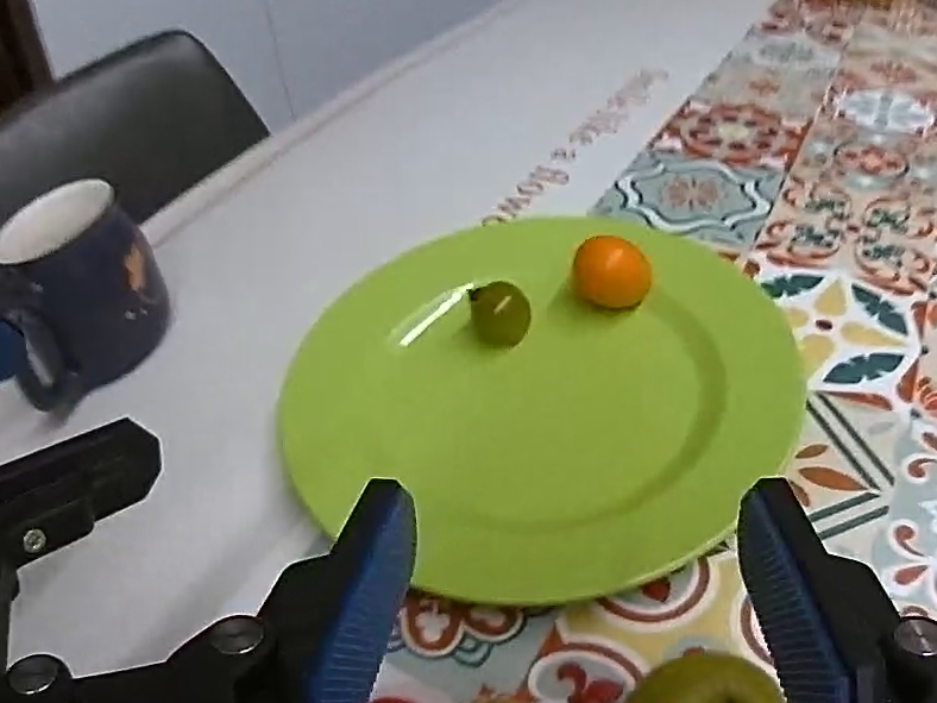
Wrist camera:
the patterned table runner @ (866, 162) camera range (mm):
466
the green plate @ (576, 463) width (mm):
212
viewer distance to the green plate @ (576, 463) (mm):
282
